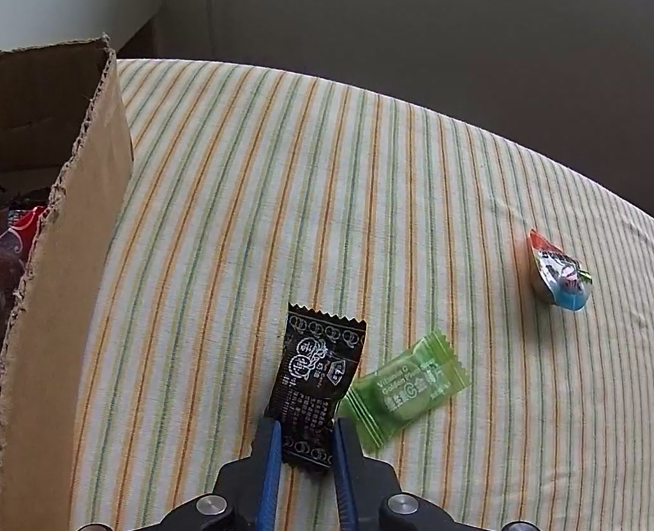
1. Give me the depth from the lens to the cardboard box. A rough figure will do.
The cardboard box sits about 0.08 m away.
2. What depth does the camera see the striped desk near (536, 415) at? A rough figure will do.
Approximately 0.14 m.
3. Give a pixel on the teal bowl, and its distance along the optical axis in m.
The camera can't see the teal bowl from here.
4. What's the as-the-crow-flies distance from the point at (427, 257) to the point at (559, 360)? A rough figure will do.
roughly 0.08 m
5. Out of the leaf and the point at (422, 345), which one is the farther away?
I don't see any leaf in this image.
